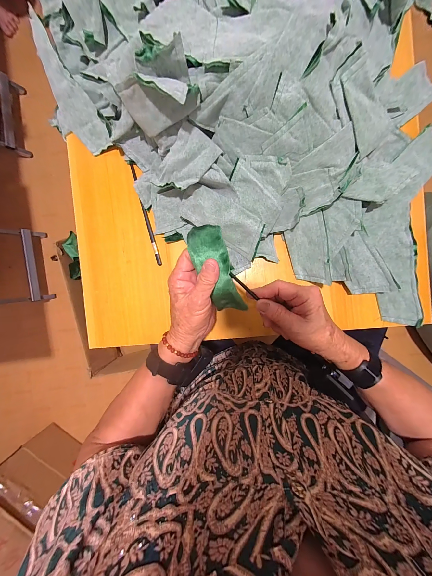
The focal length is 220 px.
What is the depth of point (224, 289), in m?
0.286
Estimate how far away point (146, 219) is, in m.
0.373
